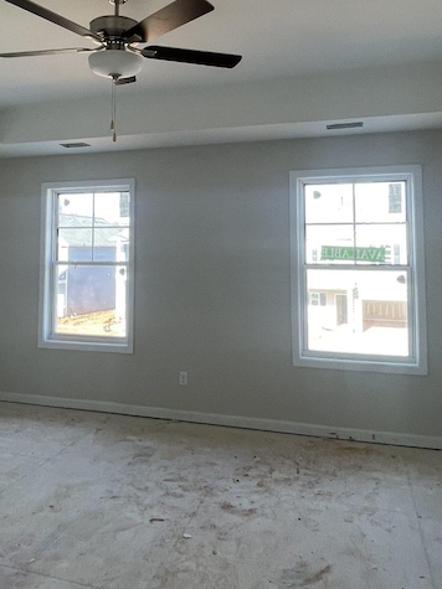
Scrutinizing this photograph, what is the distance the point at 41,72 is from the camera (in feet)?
11.3

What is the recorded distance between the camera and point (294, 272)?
14.7ft

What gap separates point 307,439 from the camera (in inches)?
175

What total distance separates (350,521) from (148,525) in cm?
115

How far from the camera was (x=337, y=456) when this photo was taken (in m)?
4.09

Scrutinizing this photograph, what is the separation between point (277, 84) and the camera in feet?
12.5

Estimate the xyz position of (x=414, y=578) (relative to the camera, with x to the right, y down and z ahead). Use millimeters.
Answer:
(892, 1310, 2702)

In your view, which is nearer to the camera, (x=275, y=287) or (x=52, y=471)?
(x=52, y=471)

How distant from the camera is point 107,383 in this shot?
4.98m

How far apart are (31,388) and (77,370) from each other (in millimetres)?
580

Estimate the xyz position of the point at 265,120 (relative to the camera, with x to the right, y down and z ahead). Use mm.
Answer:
(345, -1382, 3875)

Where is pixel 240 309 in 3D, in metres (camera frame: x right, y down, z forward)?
(0.16, 0.11, 4.62)

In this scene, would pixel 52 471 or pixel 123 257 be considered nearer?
pixel 52 471

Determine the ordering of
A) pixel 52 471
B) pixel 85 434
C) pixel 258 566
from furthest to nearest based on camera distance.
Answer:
pixel 85 434
pixel 52 471
pixel 258 566

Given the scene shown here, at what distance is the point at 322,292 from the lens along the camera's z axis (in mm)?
4547

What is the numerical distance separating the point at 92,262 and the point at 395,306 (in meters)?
2.86

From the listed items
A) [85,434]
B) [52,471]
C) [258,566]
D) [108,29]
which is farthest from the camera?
[85,434]

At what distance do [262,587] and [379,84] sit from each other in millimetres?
3210

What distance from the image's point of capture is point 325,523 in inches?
123

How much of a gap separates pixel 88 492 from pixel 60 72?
2918 mm

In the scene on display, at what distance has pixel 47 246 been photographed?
201 inches

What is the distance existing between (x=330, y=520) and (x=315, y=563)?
0.44 m

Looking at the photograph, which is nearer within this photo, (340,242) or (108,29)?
(108,29)
